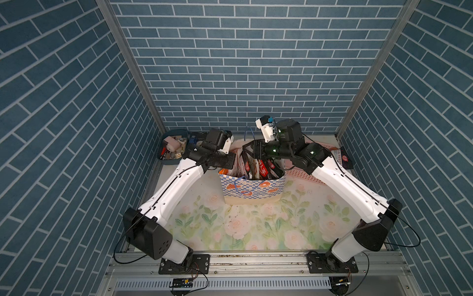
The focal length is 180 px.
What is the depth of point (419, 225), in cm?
69.7
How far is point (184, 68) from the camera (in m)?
0.922
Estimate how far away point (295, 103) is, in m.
1.077
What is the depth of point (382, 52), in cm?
84.5
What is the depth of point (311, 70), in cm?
93.1
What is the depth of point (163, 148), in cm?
111.5
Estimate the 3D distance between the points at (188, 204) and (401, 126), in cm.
103.9
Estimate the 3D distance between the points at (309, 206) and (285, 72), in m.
0.690
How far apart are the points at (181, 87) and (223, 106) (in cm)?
25.2
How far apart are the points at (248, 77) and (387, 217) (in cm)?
82.7
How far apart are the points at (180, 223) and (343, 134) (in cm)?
114.6
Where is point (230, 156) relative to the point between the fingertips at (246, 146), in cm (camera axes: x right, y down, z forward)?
-6.2, 3.8, -0.3
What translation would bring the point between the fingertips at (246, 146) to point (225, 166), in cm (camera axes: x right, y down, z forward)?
-8.3, 7.4, 0.1
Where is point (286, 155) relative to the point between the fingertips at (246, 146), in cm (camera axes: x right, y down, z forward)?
12.3, 3.1, -12.9
